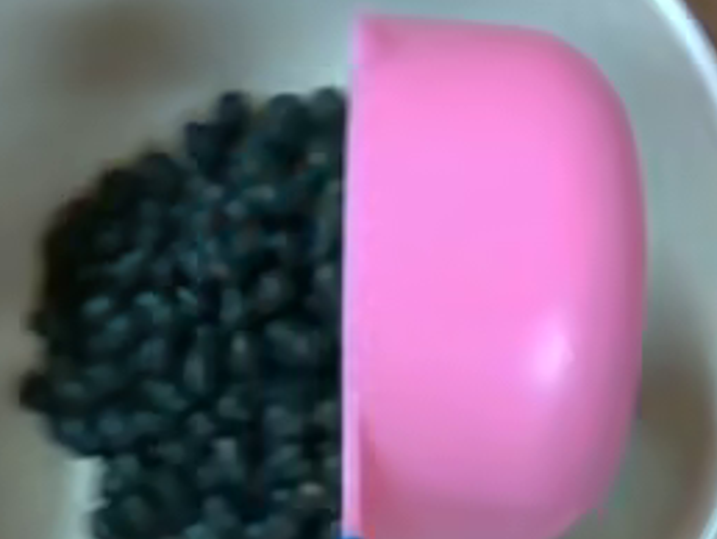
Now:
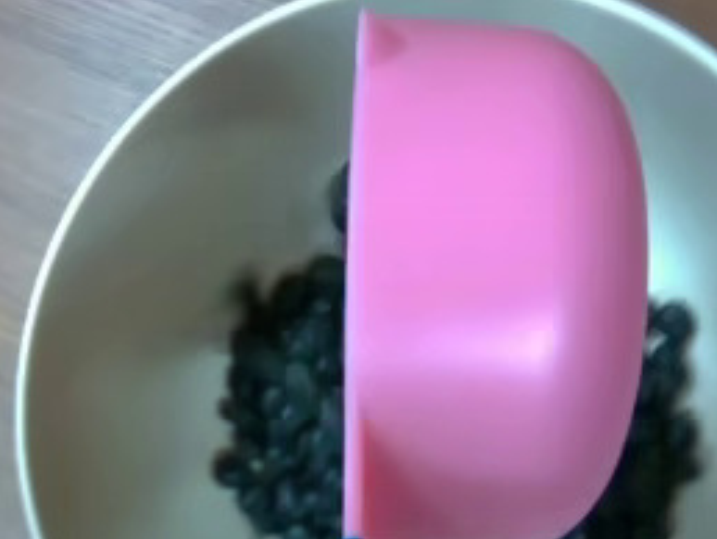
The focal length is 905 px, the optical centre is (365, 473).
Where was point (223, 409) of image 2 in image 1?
[33, 323]
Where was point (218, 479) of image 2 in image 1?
[22, 403]
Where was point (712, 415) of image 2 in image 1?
hidden
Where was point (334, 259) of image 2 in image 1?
[169, 159]
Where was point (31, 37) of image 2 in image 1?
out of view
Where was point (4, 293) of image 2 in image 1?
out of view
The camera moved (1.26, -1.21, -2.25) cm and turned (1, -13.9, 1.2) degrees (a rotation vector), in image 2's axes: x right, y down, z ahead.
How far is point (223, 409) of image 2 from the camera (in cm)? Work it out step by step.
Match in image 1: (33, 323)
Lens distortion: small
Without the rotation = (33, 323) rotated by (-1, 13.9, -1.2) degrees = (264, 352)
Shift in y = 352 − 409 = -57 px
Pixels from centre = 352 − 473 = -121 px
Depth = (focal length × move down − pixels from centre × move ahead) / shift = (905 × (-1.21) − (-121) × (-2.25)) / (-57) = (-1095.05 − 272.25) / (-57) = -1367.3 / (-57) = 24.0 cm
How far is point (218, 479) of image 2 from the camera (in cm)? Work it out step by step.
Match in image 1: (22, 403)
Lens distortion: small
Without the rotation = (22, 403) rotated by (-1, 13.9, -1.2) degrees = (255, 427)
Shift in y = 427 − 479 = -52 px
Pixels from centre = 427 − 473 = -46 px
Depth = (focal length × move down − pixels from centre × move ahead) / shift = (905 × (-1.21) − (-46) × (-2.25)) / (-52) = (-1095.05 − 103.5) / (-52) = -1198.55 / (-52) = 23.0 cm
